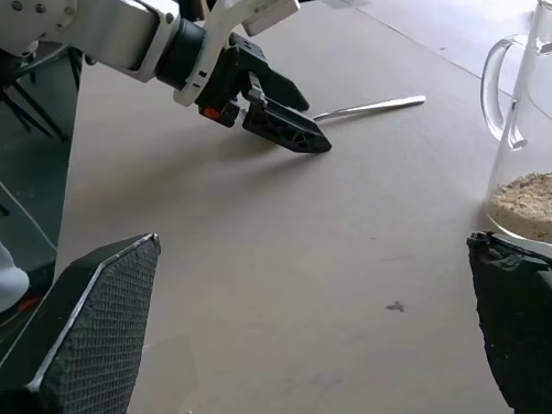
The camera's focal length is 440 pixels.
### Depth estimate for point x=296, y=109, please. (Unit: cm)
That's 37.2 cm.

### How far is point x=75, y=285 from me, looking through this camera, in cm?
About 6.9 cm from the camera.

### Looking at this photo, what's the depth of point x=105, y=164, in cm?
That's 36.7 cm.

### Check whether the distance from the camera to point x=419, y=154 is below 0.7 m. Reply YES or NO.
YES

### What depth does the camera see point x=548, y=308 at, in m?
That's 0.069 m.

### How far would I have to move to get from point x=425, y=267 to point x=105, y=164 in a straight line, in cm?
I'd say 26.8 cm.

